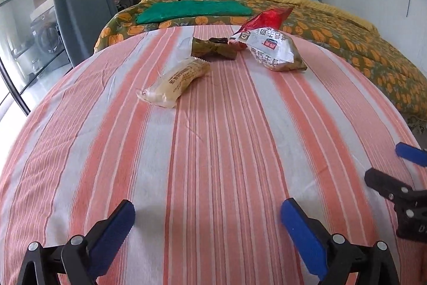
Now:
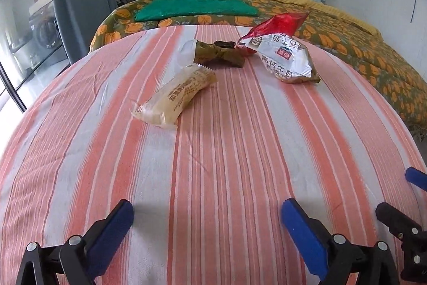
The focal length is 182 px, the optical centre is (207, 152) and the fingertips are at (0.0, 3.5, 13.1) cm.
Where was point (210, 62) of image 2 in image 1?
[205, 55]
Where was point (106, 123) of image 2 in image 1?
[114, 108]
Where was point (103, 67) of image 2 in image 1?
[109, 64]
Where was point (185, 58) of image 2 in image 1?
[183, 53]
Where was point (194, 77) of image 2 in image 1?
[190, 66]
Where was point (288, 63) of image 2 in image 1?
[274, 52]
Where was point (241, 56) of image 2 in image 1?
[233, 51]
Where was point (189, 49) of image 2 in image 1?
[187, 45]
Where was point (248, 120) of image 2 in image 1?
[238, 101]
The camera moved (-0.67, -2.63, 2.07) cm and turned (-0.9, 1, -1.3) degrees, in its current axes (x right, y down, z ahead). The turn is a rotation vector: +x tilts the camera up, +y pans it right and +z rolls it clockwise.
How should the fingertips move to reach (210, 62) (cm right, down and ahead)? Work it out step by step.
Same point in image 1: (205, 55)
Lens distortion: too large to triangulate
Estimated depth ~ 21.7 cm
Right of the camera ~ 0.3 cm
Down from the camera ~ -11.8 cm
From the fingertips = (right, down, depth) - fingertips = (0.3, -11.8, 21.7) - (0.0, 3.5, 13.1) = (0.3, -15.3, 8.6) cm
Between the fingers? no
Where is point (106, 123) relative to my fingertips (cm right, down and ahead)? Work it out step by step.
Same point in image 1: (114, 108)
Lens distortion: too large to triangulate
Estimated depth ~ 15.5 cm
Right of the camera ~ -9.9 cm
Down from the camera ~ -2.8 cm
From the fingertips = (right, down, depth) - fingertips = (-9.9, -2.8, 15.5) - (0.0, 3.5, 13.1) = (-9.9, -6.3, 2.4) cm
Between the fingers? no
